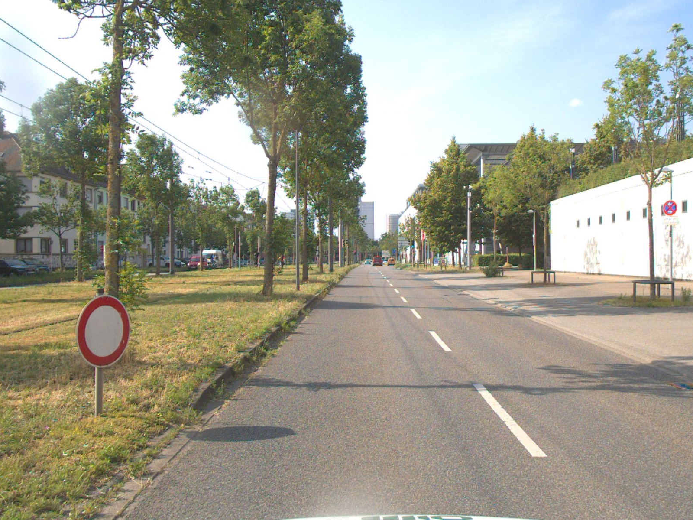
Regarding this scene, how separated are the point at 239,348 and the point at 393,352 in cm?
249

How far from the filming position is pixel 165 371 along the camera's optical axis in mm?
7958

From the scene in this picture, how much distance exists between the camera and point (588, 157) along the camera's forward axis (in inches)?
2482

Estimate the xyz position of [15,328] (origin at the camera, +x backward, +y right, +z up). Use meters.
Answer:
(-13.42, -6.19, -1.22)

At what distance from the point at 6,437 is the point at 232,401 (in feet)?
7.83

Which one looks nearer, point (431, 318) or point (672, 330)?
point (672, 330)

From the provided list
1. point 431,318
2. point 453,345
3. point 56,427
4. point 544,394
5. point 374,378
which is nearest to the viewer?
point 56,427

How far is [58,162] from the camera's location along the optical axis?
36.0 metres

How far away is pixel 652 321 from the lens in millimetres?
15622

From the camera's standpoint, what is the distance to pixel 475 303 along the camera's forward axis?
2348cm

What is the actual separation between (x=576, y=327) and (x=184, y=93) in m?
12.8

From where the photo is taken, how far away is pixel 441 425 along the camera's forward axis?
20.8ft

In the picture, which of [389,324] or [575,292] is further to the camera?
[575,292]

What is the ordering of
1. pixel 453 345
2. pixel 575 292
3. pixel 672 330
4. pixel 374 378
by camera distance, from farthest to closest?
1. pixel 575 292
2. pixel 672 330
3. pixel 453 345
4. pixel 374 378

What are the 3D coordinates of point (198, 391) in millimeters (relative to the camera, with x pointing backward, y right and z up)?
(-7174, -1499, -1272)

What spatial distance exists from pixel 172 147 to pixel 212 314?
116 ft

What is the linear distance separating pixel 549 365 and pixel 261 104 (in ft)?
52.6

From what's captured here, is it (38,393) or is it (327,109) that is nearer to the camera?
(38,393)

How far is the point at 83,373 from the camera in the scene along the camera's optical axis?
782 centimetres

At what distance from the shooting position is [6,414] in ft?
20.1

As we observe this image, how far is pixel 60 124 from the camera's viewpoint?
1310 inches

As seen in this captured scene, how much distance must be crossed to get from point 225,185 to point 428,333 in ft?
205

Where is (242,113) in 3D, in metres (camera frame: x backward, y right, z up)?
(-23.87, -3.53, 4.72)
